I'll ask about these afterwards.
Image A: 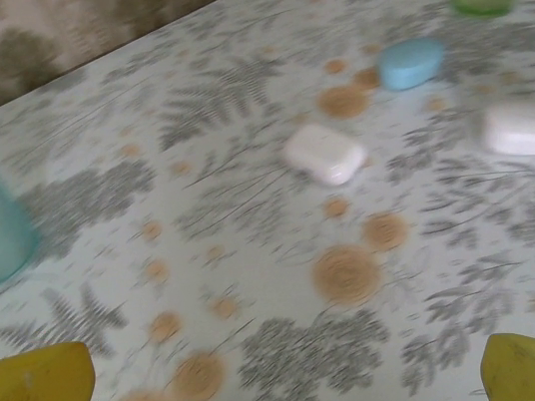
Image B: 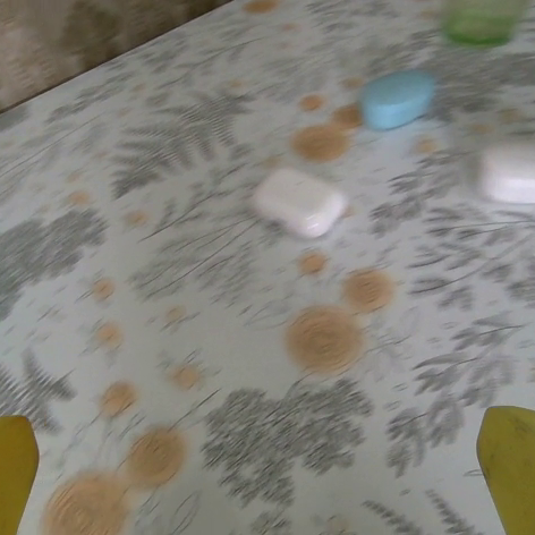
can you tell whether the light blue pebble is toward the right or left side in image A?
right

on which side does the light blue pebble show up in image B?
right

